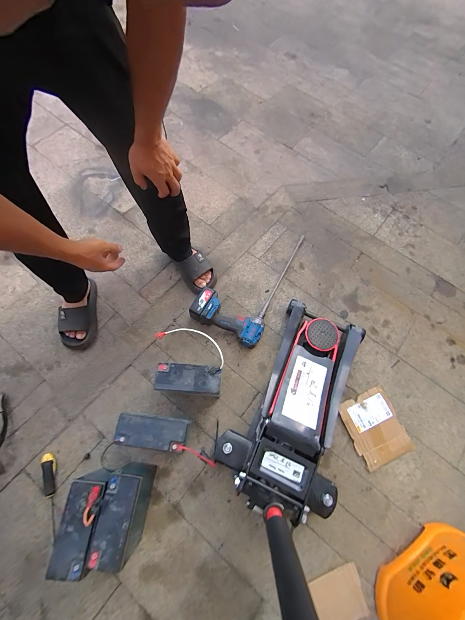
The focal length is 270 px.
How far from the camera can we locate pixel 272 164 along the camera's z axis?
3.899ft

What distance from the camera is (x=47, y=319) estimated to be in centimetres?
91.1

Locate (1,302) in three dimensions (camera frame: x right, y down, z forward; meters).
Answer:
(-0.800, -0.026, 0.919)

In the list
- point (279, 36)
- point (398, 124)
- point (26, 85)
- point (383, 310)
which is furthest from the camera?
point (279, 36)

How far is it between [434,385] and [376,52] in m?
1.740

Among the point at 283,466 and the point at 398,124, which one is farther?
the point at 398,124

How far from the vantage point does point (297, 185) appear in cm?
116.3

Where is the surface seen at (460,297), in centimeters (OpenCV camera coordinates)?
(86.8, -4.7, 101.3)

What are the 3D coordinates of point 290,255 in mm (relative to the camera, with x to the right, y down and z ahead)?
(229, -215, 1041)

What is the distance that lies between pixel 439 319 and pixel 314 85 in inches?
50.84

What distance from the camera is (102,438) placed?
78.6 centimetres

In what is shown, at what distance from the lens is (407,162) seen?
124.0 centimetres

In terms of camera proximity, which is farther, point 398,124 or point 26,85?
point 398,124

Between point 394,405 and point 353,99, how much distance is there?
4.746 ft

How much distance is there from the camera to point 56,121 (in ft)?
3.871

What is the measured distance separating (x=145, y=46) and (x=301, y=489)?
2.883 ft

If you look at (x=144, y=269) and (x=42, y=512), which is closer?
(x=42, y=512)

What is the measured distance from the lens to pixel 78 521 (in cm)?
57.9

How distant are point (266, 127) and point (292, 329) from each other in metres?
1.018

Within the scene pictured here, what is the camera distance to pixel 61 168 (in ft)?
3.674

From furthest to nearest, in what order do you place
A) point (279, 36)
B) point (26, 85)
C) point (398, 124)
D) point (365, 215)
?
1. point (279, 36)
2. point (398, 124)
3. point (365, 215)
4. point (26, 85)

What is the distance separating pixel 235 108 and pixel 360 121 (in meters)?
0.615

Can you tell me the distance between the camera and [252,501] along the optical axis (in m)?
0.640
